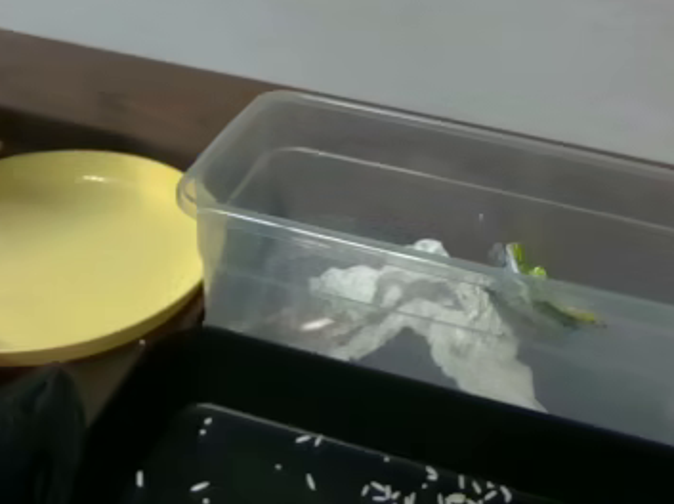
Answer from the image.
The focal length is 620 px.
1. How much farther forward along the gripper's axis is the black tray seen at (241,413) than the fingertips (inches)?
5.6 inches
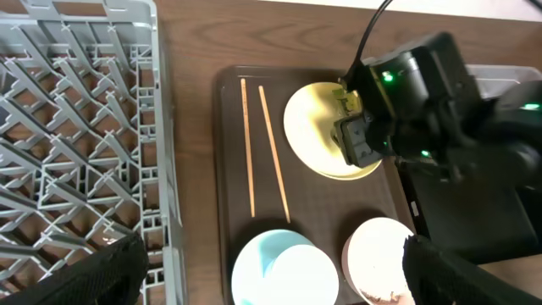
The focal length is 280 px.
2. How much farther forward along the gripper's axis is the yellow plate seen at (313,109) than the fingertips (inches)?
15.8 inches
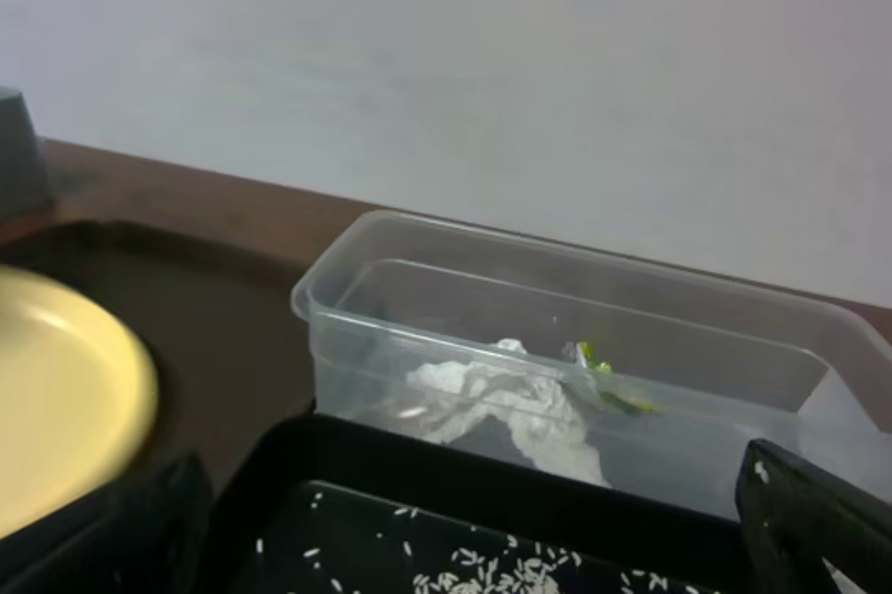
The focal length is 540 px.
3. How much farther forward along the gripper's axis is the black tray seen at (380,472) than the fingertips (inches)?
5.5 inches
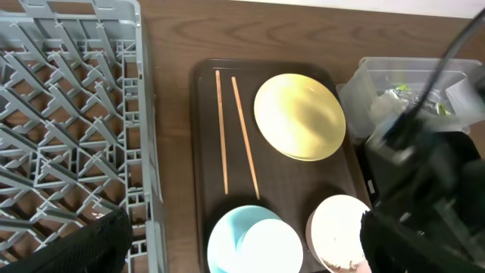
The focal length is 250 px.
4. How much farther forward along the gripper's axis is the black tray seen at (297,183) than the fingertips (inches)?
11.0 inches
